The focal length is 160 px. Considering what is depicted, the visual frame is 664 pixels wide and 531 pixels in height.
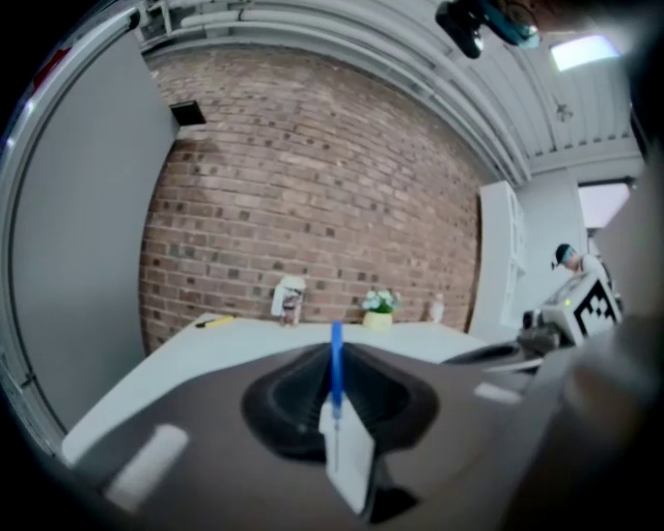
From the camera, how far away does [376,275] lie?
741mm

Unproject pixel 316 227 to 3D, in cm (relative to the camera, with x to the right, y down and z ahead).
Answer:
(-6.6, -15.9, 64.0)

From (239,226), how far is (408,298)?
2.939 ft

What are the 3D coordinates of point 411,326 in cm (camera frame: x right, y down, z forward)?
(41.2, 32.0, 74.3)

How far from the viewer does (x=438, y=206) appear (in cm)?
88.7

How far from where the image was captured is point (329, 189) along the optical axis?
64.9cm

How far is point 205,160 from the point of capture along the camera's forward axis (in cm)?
47.5

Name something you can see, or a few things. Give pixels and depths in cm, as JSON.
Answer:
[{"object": "scissors", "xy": [336, 358], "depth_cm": 10.2}]

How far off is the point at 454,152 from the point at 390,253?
124.4 cm

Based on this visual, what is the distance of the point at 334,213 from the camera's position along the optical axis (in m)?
0.66

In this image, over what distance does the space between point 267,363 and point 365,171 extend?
844mm

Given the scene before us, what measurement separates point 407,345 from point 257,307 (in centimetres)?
59.1

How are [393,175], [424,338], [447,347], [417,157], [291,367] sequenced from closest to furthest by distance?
[291,367] → [447,347] → [424,338] → [393,175] → [417,157]

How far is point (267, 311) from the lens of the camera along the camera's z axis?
0.59 metres

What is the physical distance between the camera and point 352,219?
0.69 metres

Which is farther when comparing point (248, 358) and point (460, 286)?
point (460, 286)

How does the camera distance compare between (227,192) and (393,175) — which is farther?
(393,175)

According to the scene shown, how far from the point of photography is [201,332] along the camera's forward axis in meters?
0.36
